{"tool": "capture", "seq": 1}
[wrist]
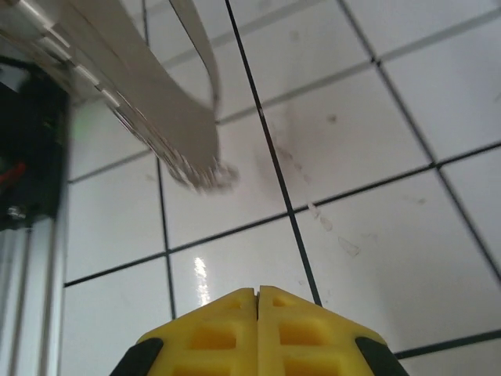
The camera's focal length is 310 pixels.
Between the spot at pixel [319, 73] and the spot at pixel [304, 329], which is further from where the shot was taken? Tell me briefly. I'd go with the spot at pixel [319, 73].
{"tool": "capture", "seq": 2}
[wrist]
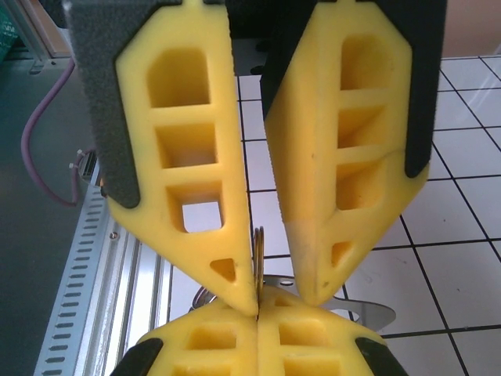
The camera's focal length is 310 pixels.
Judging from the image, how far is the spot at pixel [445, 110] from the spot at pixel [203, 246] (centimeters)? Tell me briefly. My estimate is 60.8 centimetres.
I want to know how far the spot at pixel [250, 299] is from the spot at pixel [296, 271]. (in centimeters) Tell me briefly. It's about 1.9 centimetres.
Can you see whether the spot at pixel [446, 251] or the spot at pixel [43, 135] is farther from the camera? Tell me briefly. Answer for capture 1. That's the spot at pixel [43, 135].
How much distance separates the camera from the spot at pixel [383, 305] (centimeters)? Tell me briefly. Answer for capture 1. 18.1 centimetres, roughly.
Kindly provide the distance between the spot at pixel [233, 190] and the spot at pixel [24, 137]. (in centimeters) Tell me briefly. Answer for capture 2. Just about 33.7 centimetres.
